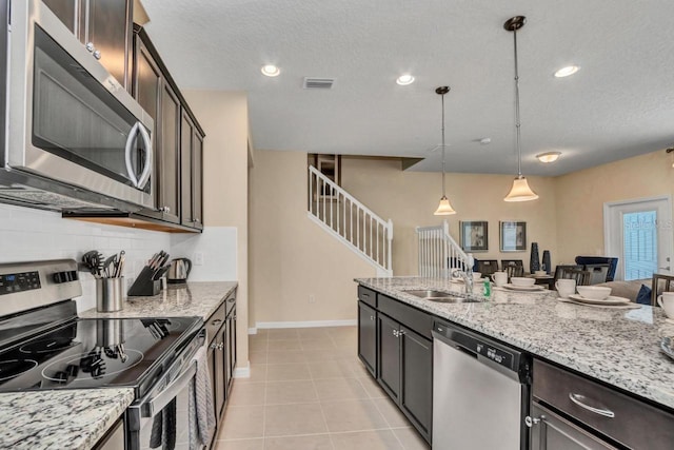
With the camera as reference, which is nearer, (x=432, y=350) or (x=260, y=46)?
(x=432, y=350)

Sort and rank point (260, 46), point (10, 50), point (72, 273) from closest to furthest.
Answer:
point (10, 50), point (72, 273), point (260, 46)

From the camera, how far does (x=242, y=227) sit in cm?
331

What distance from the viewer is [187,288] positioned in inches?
111

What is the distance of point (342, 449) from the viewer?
213cm

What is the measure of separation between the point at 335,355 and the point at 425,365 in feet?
6.83

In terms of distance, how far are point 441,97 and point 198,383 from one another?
3282mm

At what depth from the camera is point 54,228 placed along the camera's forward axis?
5.22 ft

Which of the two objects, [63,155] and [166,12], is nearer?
[63,155]

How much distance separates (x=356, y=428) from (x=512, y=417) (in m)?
1.39

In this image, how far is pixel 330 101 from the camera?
3588 millimetres

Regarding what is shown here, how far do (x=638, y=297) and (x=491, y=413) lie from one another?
2.80 meters

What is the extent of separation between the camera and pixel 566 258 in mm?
7398

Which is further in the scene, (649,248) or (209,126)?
(649,248)

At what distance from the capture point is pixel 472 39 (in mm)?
2482

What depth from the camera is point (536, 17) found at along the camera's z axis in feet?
7.35

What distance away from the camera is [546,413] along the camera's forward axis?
1148 millimetres

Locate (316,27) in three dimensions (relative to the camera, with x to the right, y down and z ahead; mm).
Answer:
(-141, -1353, 2350)

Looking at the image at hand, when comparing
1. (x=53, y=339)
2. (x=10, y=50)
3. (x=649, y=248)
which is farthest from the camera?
(x=649, y=248)

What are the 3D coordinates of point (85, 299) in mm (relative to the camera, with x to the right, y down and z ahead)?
(-1353, 403, 1842)

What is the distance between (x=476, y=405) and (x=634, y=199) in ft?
20.5

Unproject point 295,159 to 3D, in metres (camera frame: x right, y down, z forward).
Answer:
(-0.65, -1.02, 5.36)

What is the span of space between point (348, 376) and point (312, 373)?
14.2 inches
